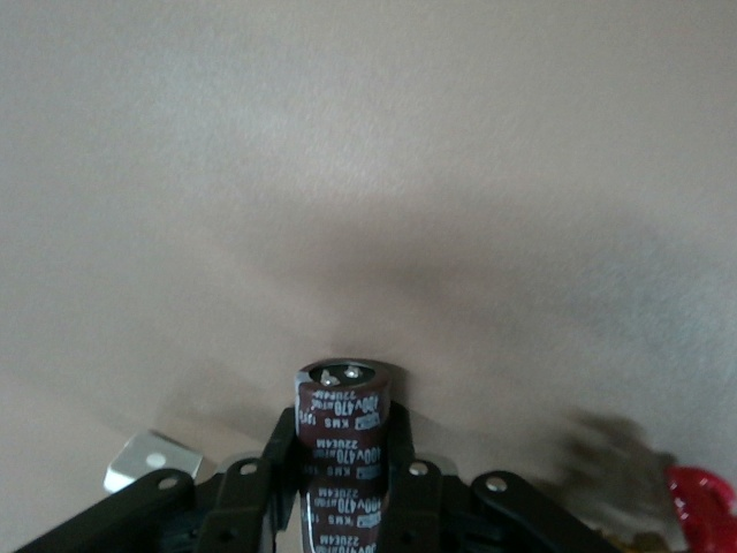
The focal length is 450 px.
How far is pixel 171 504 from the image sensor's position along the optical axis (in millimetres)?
104

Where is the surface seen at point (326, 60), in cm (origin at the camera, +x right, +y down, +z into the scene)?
(-1.4, -6.9, 13.9)

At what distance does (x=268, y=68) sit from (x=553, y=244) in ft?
0.350

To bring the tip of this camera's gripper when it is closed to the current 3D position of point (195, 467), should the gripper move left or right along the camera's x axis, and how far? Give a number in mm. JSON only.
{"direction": "left", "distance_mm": 53}

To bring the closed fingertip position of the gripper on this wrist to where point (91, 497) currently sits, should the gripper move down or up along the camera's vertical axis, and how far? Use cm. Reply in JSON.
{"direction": "down", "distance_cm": 2.2}

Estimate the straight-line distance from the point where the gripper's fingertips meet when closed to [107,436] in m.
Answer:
0.090

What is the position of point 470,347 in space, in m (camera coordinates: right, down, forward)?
(0.033, 0.022, 0.150)

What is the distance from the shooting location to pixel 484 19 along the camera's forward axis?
0.438ft

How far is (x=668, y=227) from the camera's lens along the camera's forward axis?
138 mm

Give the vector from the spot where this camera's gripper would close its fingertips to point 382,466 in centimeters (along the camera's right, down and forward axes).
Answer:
(1.4, -0.5, -2.6)

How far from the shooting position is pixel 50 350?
165 mm

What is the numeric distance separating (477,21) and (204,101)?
0.089 m

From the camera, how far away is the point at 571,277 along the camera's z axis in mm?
143

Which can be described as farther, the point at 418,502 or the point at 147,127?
the point at 147,127

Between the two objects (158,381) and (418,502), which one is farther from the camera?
(158,381)

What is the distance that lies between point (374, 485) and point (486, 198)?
0.096 metres

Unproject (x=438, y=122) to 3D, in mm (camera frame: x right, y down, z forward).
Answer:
(21, -50, 139)

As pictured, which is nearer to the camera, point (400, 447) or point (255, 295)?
point (400, 447)

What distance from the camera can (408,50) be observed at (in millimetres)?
137

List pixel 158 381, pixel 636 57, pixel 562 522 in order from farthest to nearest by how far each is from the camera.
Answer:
pixel 158 381, pixel 636 57, pixel 562 522

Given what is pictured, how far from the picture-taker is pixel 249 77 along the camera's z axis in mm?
142

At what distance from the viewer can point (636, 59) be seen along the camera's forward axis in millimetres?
131

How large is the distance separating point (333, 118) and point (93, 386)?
131 mm

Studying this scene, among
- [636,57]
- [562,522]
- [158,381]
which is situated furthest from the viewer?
[158,381]

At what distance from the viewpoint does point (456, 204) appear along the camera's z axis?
0.143 metres

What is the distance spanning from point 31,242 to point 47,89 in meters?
0.053

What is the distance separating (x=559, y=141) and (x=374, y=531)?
0.133m
